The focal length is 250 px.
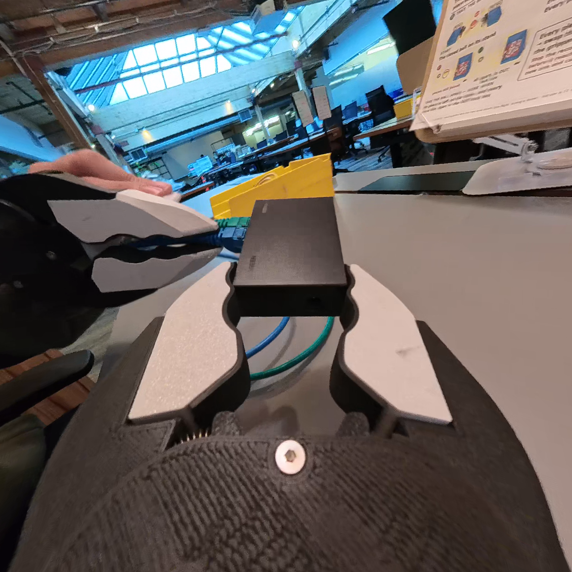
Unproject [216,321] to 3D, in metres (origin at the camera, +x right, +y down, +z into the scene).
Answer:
(-0.024, 0.012, 0.089)

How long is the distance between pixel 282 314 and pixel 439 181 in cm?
51.5

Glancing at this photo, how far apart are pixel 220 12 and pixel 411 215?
19.817ft

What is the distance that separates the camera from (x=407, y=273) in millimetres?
278

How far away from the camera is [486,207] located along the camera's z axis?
13.33 inches

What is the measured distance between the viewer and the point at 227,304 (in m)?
0.10

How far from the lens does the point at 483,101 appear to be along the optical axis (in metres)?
0.31

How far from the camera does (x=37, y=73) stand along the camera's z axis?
139.61 inches

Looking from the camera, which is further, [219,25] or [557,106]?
[219,25]

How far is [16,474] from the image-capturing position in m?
0.23

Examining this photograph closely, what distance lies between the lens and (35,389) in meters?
0.38

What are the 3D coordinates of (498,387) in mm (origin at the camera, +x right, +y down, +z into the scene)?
(131, 62, 153)

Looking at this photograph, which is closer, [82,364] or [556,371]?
[556,371]

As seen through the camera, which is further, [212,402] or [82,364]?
[82,364]

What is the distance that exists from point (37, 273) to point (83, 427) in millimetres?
166

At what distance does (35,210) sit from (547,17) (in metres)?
0.50

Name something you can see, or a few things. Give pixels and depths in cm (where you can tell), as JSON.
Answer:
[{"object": "stand", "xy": [306, 180], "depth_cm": 59.7}, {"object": "grey table", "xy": [462, 290], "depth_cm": 22.9}, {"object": "small black rectangular switch", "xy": [291, 250], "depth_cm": 12.9}, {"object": "green cord", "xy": [235, 222]}, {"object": "yellow bin", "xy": [283, 184], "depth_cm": 57.2}]

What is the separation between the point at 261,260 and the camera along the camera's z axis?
125mm
